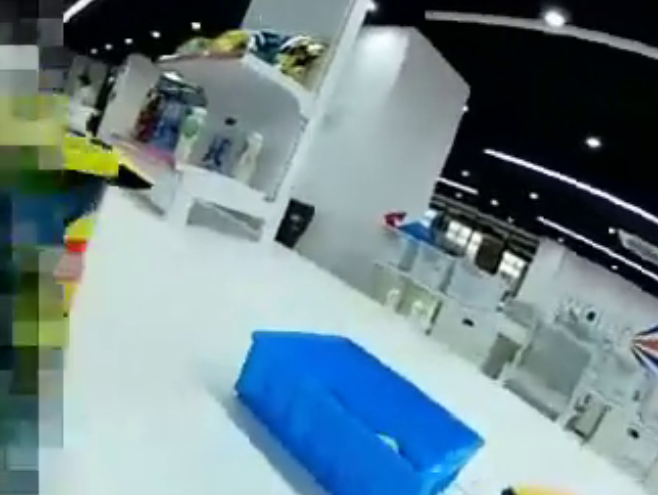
Find the distance between the spot at (168, 260) and the camera.
Options: 0.485 metres | 0.299 metres | 1.281 metres | 0.788 metres
0.788 metres

Is the spot at (340, 289) more remote from the camera than the spot at (207, 320)?
Options: Yes | No
Yes

Camera-to-spot at (505, 457) range?
Options: 0.572 metres | 0.378 metres | 1.311 metres | 0.866 metres
0.572 metres

What's the camera-distance offset of the spot at (381, 219) beyond the spot at (344, 46)?
Options: 8.822 metres | 4.052 metres | 0.855 metres | 1.861 metres
1.861 metres

The spot at (303, 426) — depth?
Options: 0.239 metres | 0.364 metres
0.364 metres

